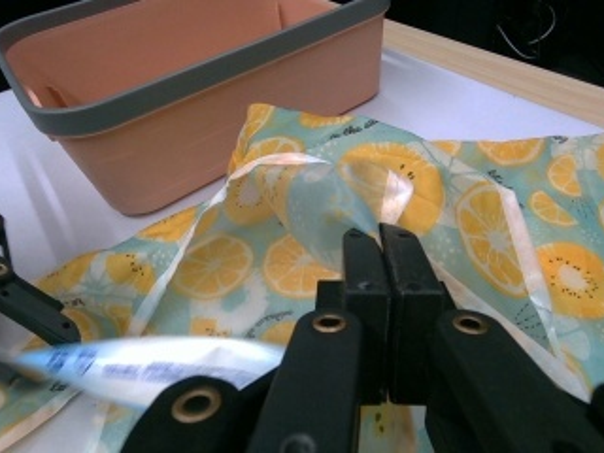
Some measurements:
[request] I want to know how far the spot at column 295, row 33 is from the camera. Measure in mm.
[reply] 275 mm
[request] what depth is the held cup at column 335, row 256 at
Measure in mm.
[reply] I can't see the held cup here.
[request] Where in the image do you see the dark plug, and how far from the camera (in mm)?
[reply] This photo doesn't show any dark plug.
[request] Point to the tub.
[reply] column 218, row 104
